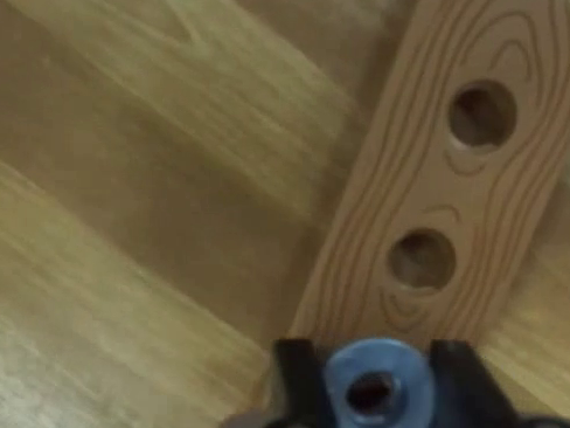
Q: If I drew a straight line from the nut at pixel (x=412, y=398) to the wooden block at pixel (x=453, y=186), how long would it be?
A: Approx. 4.3 centimeters.
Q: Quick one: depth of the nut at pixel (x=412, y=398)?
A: Approx. 17.0 centimeters.
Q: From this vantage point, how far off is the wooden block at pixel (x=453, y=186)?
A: Approx. 17.8 centimeters.
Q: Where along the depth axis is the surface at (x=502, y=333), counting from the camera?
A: Approx. 18.9 centimeters.
